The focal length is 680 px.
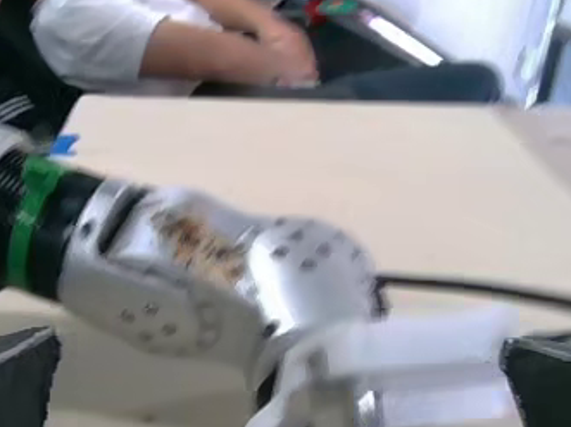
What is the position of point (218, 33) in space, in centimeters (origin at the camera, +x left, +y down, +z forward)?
(11.0, -29.1, 112.7)

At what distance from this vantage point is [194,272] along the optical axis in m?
0.242

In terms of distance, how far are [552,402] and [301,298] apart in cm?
14.8

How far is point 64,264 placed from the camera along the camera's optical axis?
9.64 inches

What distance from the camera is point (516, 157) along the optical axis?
556mm

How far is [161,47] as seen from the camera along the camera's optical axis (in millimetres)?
1075

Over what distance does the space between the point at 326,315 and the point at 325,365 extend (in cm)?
6.9

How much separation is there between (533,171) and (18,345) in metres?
0.506

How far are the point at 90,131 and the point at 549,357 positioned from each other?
0.564 metres

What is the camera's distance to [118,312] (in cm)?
24.9

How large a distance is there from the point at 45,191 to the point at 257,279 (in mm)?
86

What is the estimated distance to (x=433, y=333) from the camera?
0.152m

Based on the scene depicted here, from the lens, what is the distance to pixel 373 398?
14.9cm

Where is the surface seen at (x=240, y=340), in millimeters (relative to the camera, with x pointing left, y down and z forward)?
(17, 48, 250)

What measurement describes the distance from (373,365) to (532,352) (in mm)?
59

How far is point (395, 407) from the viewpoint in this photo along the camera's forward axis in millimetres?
148

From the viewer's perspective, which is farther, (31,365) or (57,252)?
(57,252)

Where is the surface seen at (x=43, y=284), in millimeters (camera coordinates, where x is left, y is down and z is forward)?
(92, 28, 251)

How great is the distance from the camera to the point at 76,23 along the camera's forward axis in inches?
42.49

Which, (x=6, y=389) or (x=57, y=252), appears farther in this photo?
(x=57, y=252)
